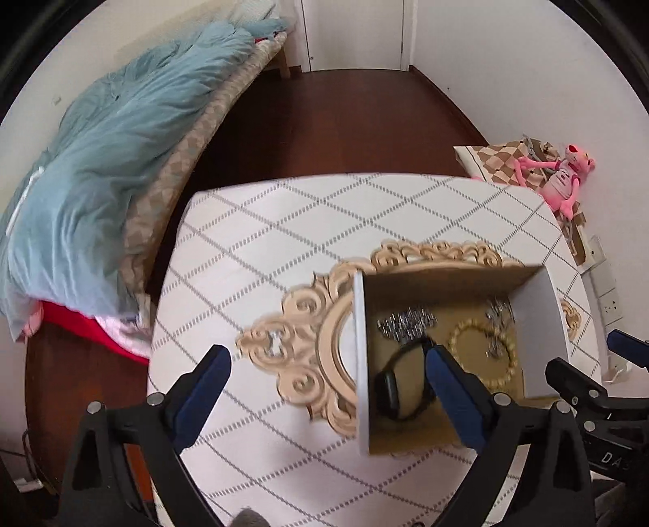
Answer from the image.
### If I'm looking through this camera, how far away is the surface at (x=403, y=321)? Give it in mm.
212

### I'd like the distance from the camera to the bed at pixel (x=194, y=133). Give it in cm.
43.8

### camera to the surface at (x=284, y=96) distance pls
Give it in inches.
52.8

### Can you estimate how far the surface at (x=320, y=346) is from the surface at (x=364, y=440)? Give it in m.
0.104

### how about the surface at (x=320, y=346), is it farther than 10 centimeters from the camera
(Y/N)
Y

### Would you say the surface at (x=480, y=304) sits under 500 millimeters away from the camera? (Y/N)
Y

